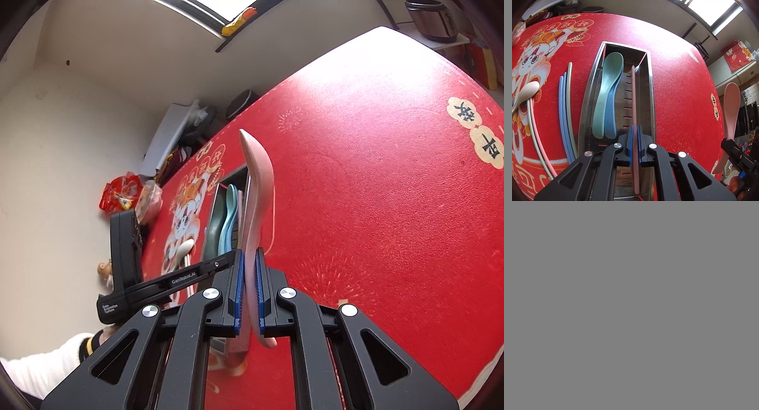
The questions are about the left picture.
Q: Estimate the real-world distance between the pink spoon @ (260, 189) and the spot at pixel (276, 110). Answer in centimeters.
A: around 36.1 centimeters
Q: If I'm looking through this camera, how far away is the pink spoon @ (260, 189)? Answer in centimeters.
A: around 11.2 centimeters
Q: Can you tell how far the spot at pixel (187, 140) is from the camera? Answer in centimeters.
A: around 113.2 centimeters
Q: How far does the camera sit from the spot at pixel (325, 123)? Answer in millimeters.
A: around 267 millimeters
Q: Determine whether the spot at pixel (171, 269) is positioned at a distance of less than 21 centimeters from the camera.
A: no
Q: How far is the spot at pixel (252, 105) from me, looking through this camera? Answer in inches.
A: around 20.2 inches
